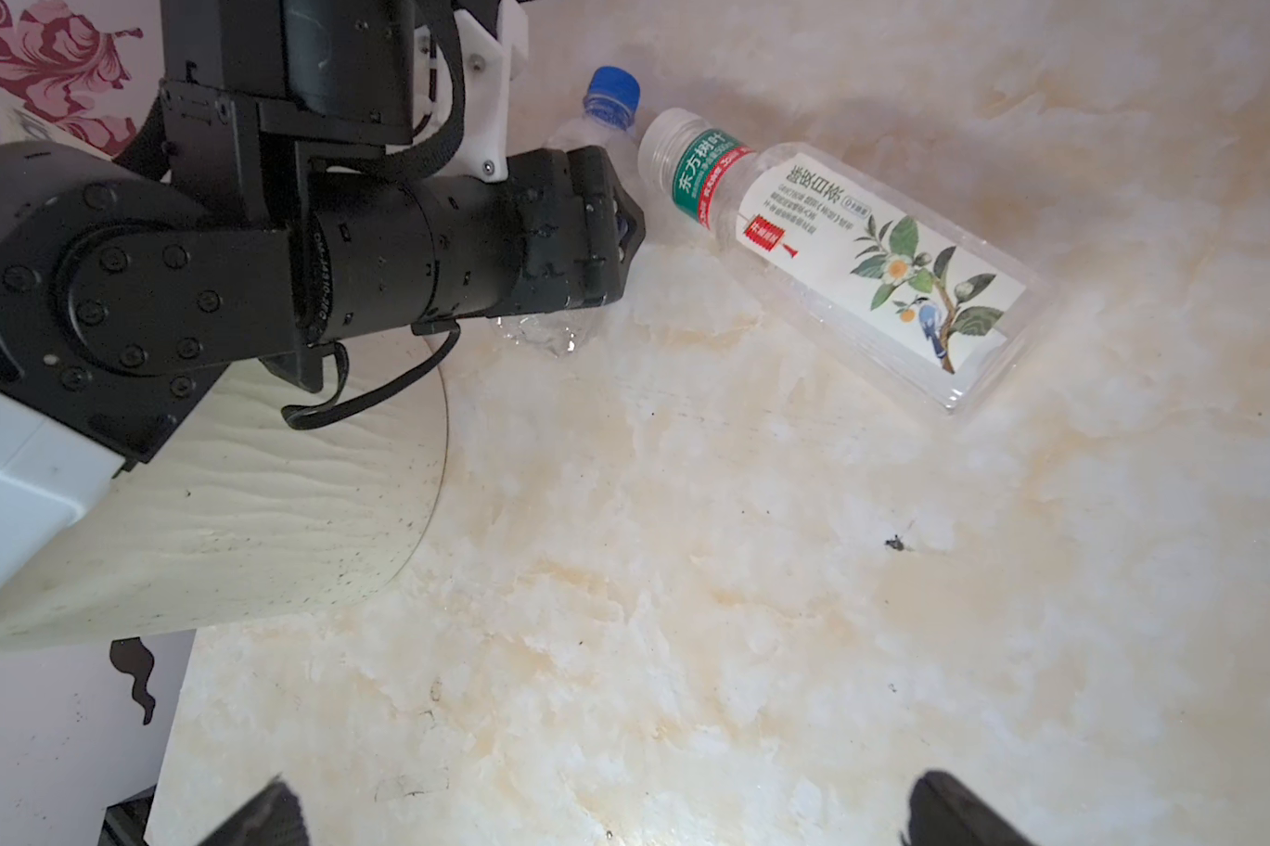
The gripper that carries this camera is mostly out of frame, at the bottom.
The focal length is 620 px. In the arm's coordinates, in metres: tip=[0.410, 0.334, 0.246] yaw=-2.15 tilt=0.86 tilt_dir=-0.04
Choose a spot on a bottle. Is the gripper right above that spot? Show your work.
Bottle: at (911, 299)
Spot straight below the gripper: (855, 679)
Gap right in the image ≈ 0.045 m
Gap up in the image ≈ 0.136 m
Image right, in the arm's axes = (cos(yaw), sin(yaw)) = (cos(-2.15), sin(-2.15)) = (-0.547, -0.837)
Image up, in the arm's axes = (-sin(yaw), cos(yaw)) = (0.837, -0.547)
Move = gap right × image right + gap up × image up = 0.045 × (-0.547, -0.837) + 0.136 × (0.837, -0.547) = (0.089, -0.112) m
Target = tip + move = (0.410, 0.334) + (0.089, -0.112) = (0.499, 0.222) m
Length of the move = √(0.089² + (-0.112)²) = 0.143 m
Lined up (within 0.02 m)? 0.143 ≥ 0.02, so no
